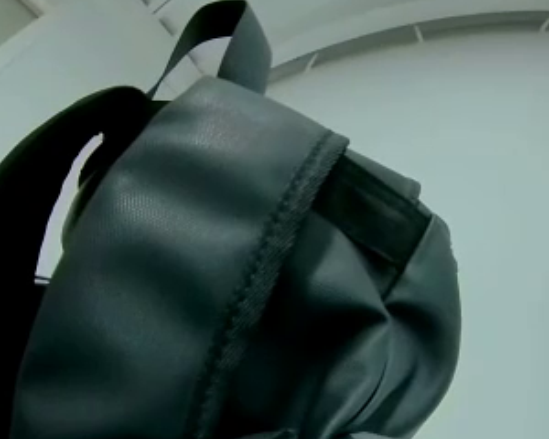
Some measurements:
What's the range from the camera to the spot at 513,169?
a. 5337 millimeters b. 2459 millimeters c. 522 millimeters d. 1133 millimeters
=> c
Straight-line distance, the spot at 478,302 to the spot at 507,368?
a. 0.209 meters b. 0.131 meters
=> b
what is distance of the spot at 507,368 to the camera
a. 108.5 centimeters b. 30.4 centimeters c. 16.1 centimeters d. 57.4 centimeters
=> b
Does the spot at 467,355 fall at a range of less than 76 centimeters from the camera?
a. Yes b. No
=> a
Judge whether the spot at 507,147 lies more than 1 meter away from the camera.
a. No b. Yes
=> a
